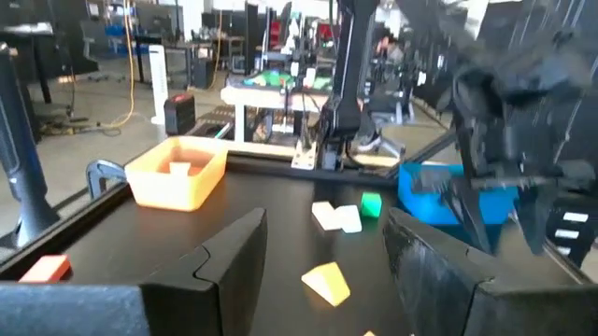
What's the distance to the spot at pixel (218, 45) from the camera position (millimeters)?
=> That's 4591 millimeters.
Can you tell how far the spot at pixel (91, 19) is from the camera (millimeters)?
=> 3908 millimeters.
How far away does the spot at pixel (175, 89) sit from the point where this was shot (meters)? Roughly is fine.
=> The camera is 4.83 meters from the spot at pixel (175, 89).
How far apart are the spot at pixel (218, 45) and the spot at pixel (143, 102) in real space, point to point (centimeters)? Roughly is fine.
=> Close to 141 centimeters.
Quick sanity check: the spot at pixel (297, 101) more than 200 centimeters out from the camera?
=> no
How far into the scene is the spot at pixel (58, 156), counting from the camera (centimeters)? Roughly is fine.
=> Roughly 268 centimeters.
